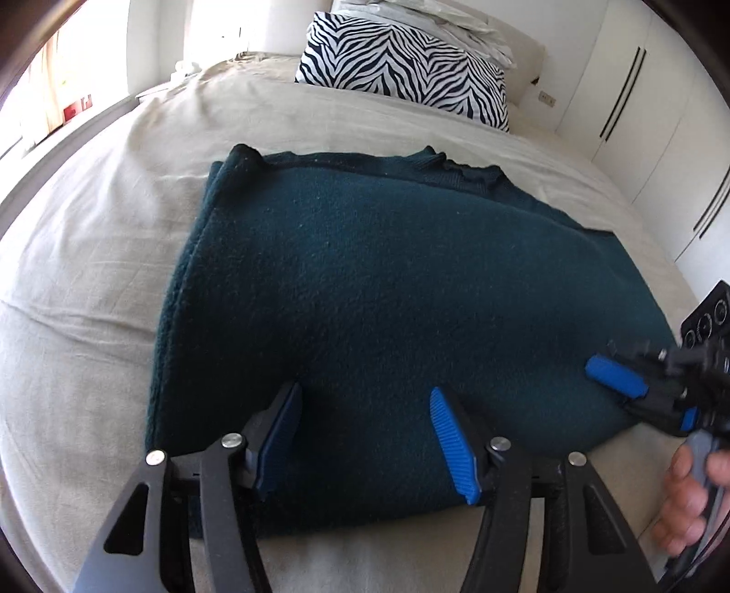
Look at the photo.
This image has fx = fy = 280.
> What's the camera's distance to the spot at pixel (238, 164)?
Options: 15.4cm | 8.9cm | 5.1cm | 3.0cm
15.4cm
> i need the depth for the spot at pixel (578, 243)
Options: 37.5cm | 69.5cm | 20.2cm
20.2cm
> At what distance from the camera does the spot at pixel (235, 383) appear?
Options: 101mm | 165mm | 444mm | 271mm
101mm
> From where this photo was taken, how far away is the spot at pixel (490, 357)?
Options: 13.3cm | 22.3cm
13.3cm
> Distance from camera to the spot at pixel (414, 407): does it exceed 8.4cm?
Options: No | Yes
Yes
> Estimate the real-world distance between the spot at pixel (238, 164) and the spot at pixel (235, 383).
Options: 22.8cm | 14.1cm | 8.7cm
14.1cm
